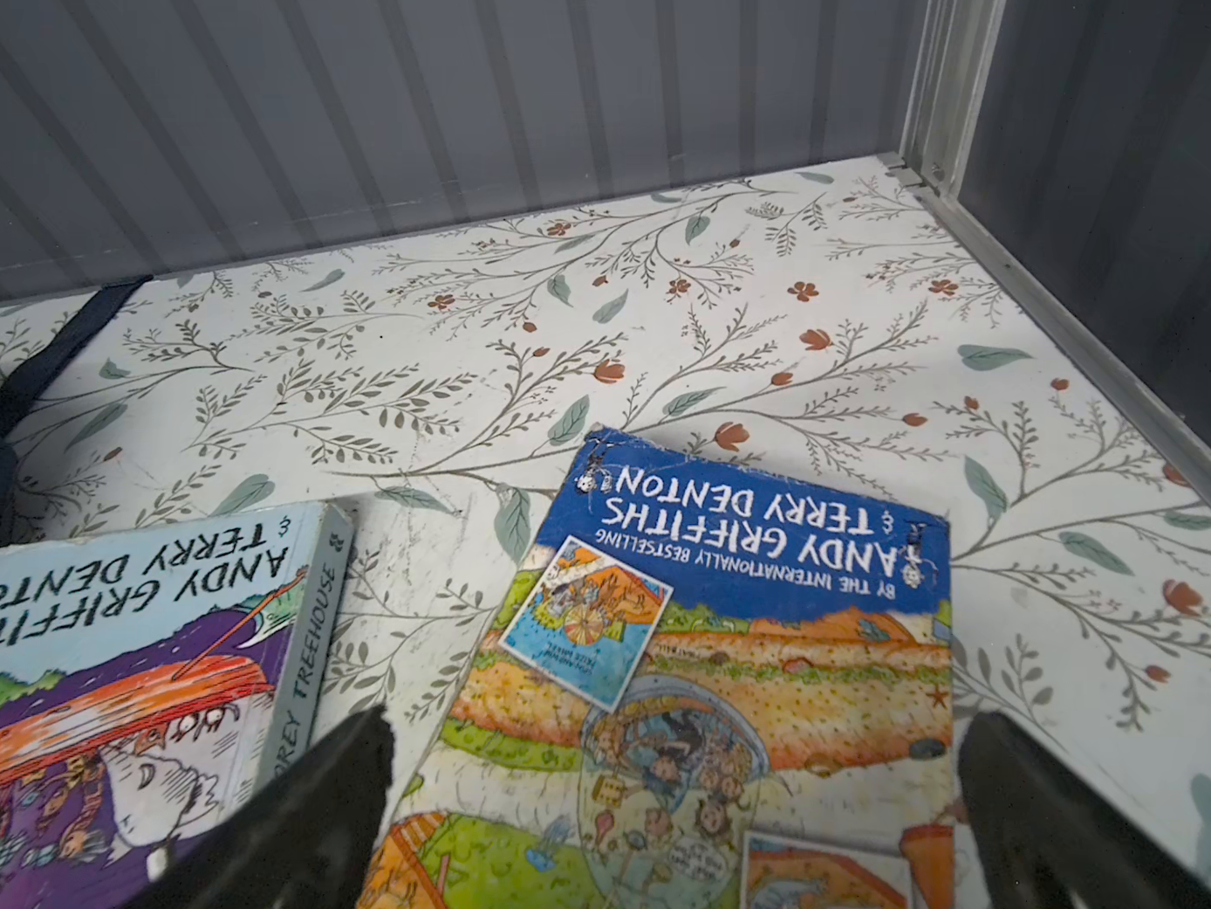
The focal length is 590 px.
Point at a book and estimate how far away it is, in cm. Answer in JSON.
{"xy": [578, 817], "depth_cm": 14.5}
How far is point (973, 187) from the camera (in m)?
0.443
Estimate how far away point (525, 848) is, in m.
0.140
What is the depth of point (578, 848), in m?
0.140
